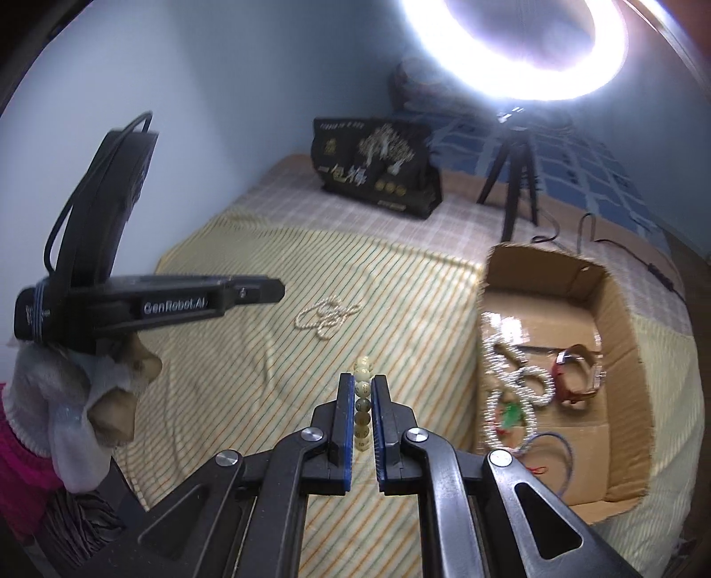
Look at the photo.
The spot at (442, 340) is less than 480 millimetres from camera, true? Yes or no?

yes

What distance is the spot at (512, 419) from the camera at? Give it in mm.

The depth is 199 millimetres.

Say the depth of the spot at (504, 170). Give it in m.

Its depth is about 0.518 metres.

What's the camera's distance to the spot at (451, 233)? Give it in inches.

It's roughly 14.6 inches from the lens.

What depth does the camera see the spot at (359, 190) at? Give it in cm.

Its depth is about 42.8 centimetres.

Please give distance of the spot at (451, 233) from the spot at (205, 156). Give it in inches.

It's about 19.5 inches.

